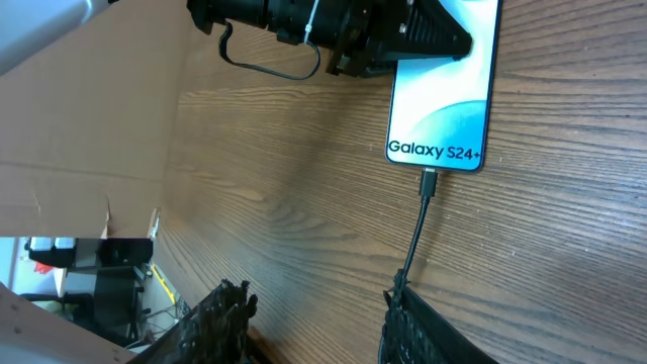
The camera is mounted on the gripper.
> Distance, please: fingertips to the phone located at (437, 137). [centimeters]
22.6 centimeters
